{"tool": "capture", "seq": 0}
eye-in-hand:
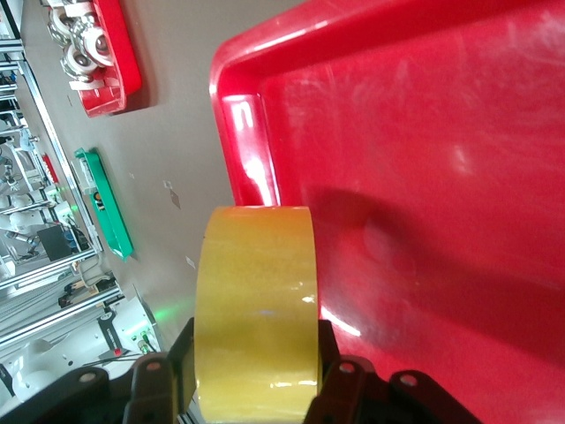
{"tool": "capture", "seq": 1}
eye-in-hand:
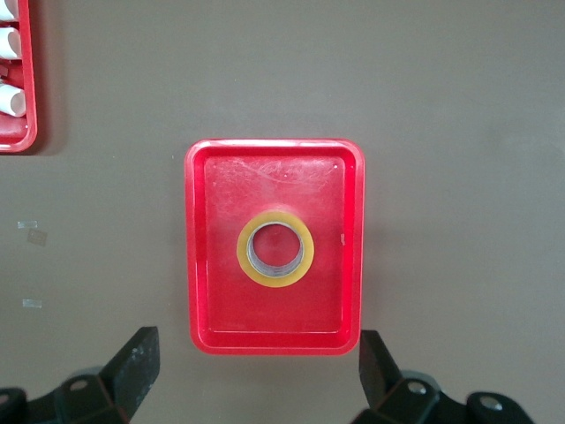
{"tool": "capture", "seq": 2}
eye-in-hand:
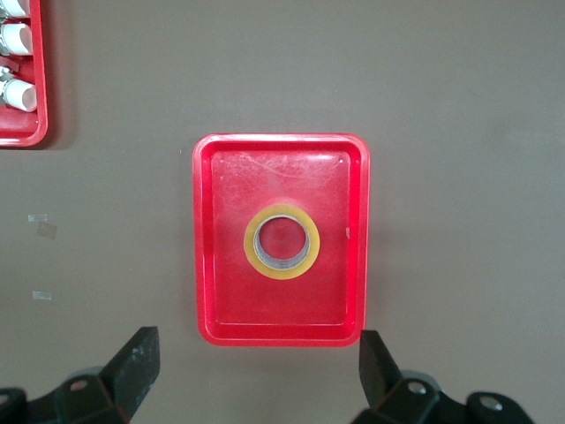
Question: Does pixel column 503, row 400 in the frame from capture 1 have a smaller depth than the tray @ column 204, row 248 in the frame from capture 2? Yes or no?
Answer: yes

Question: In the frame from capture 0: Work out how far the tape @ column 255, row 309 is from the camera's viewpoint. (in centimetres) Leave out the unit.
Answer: 13.4

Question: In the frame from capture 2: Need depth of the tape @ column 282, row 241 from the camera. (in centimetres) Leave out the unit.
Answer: 55.3

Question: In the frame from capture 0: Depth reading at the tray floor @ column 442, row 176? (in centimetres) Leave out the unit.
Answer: 15.9

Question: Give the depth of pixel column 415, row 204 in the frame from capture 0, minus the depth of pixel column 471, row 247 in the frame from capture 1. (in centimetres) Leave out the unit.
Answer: -36.4

